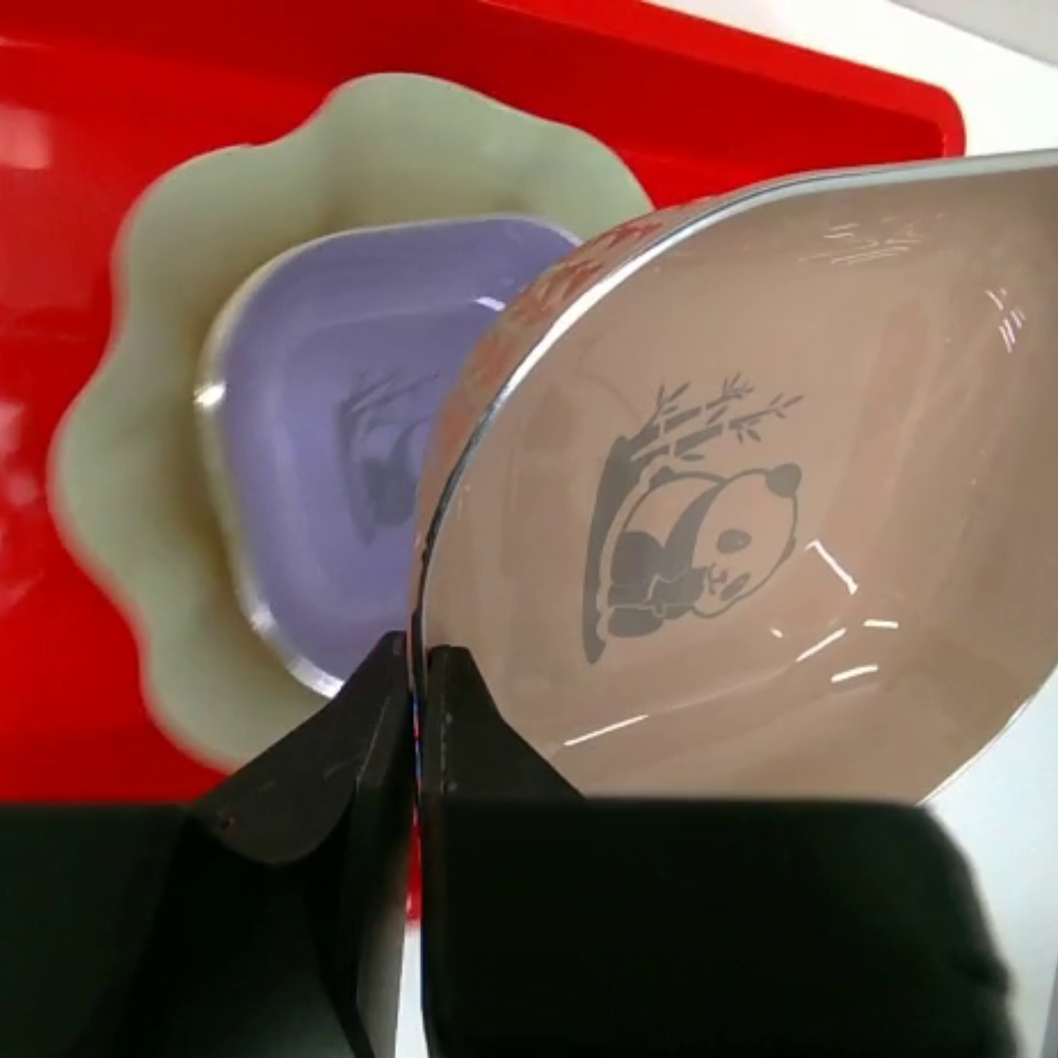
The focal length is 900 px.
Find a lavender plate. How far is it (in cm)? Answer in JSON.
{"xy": [339, 348], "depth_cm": 28.4}
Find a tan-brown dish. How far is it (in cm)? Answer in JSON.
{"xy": [791, 474], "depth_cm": 17.4}
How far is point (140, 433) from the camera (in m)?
0.238
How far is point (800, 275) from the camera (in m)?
0.147
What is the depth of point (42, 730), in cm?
29.9
